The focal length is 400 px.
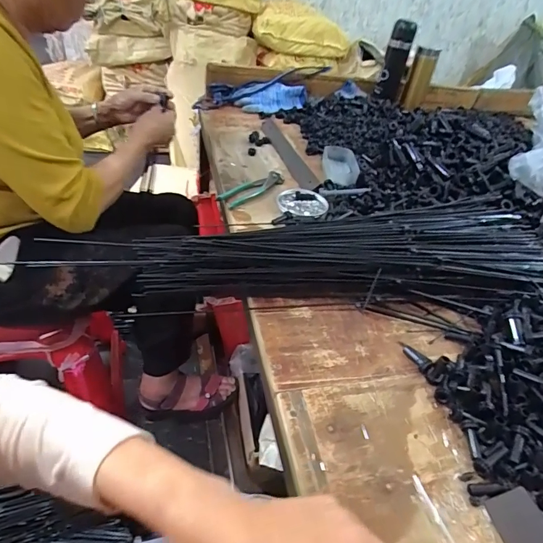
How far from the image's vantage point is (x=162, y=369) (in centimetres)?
97.3

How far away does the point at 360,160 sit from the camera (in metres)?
0.84

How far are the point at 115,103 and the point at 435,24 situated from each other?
2311mm

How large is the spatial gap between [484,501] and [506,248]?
0.36 meters

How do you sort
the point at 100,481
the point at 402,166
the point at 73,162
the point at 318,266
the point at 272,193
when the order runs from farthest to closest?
the point at 402,166, the point at 272,193, the point at 73,162, the point at 318,266, the point at 100,481

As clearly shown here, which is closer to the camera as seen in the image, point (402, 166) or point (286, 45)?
point (402, 166)

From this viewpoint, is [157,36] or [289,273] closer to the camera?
[289,273]

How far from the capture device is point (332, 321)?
53.7 cm

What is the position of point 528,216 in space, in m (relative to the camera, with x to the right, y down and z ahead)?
(0.453, -0.097, 0.713)

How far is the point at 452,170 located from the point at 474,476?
24.34 inches

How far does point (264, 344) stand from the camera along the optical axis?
49.3 cm

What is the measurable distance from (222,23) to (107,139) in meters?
0.81

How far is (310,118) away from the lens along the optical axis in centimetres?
102.0

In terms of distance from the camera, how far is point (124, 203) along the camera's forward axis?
94.5 cm

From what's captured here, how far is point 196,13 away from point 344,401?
213.0 cm

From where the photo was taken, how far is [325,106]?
42.06 inches

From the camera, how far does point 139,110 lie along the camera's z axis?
2.972 feet

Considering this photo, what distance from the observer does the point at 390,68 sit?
41.38 inches

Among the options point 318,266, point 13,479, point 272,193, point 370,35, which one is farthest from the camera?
point 370,35

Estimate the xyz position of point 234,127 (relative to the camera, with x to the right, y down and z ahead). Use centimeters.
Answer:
(-8.8, -34.0, 95.4)

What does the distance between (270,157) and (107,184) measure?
339 mm

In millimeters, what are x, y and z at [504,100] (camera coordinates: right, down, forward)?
(694, -509, 1205)

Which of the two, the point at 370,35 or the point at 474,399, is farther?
the point at 370,35
